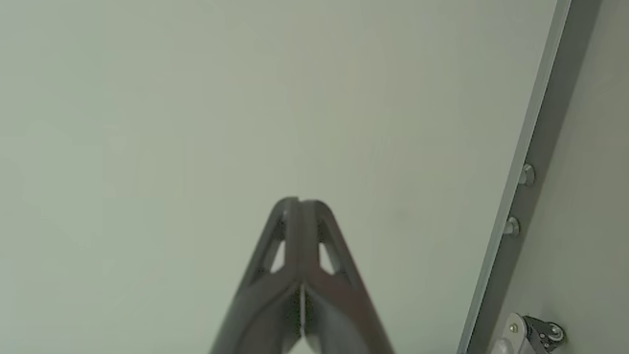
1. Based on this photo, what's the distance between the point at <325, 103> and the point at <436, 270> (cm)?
38.3 centimetres
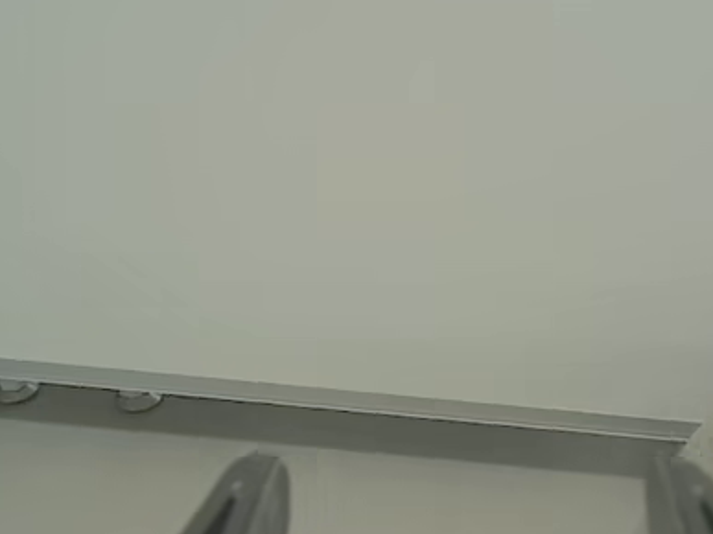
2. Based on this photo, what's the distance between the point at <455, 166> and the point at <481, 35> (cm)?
8.4 centimetres
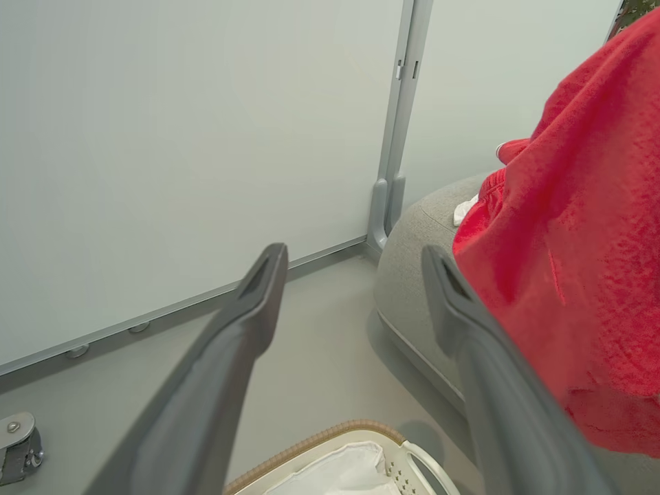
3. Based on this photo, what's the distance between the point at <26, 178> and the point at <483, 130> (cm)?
103.5 centimetres
